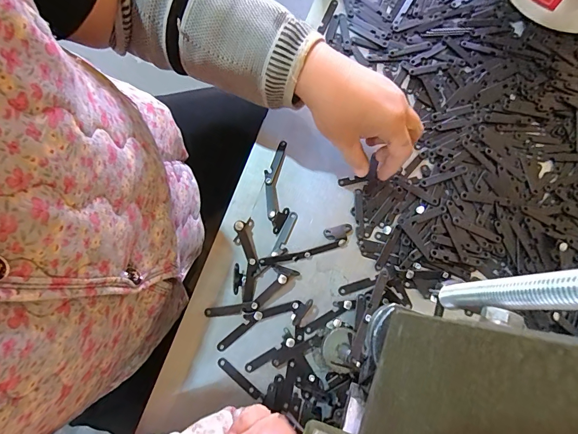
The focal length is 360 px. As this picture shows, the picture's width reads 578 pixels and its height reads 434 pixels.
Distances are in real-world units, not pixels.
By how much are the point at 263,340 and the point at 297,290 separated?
0.057 meters

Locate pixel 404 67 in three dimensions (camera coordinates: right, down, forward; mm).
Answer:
(130, -169, 405)

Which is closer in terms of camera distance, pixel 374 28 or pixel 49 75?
pixel 49 75

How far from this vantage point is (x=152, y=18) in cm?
30.4

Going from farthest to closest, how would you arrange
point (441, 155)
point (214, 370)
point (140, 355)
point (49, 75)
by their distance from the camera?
point (140, 355) → point (441, 155) → point (214, 370) → point (49, 75)

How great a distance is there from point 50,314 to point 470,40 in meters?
0.485

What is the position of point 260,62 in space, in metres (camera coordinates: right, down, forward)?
(-0.024, -0.129, 0.298)

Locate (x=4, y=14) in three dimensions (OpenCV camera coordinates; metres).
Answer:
(-0.137, -0.097, 0.172)

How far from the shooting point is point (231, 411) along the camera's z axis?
289mm

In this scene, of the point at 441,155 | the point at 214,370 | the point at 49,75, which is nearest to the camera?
the point at 49,75

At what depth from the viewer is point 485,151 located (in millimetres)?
385

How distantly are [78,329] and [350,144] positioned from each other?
259 mm

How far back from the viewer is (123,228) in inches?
10.85

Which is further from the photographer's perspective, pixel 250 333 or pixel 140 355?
pixel 140 355

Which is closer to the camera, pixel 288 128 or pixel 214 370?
pixel 214 370

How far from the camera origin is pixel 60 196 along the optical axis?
21.4cm

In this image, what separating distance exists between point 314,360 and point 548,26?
1.506 feet

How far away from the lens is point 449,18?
420 millimetres

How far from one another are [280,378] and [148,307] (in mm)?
139

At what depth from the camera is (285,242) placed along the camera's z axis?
0.362 meters

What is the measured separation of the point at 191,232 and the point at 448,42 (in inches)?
15.30

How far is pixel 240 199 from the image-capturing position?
1.218ft

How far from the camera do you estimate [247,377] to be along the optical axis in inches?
13.25
